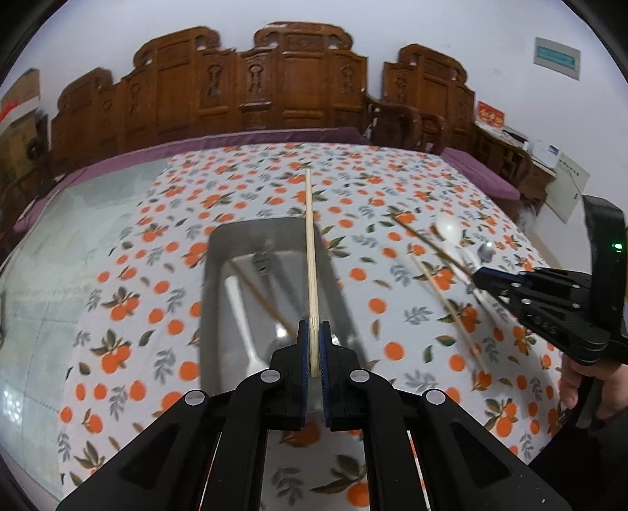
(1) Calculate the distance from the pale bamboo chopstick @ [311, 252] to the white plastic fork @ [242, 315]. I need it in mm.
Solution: 119 mm
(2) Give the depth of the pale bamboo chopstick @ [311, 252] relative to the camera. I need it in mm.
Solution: 161 mm
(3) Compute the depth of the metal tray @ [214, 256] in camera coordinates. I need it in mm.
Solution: 257 mm
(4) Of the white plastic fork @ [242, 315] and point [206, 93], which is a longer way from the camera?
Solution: point [206, 93]
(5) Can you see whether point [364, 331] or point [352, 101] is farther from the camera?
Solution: point [352, 101]
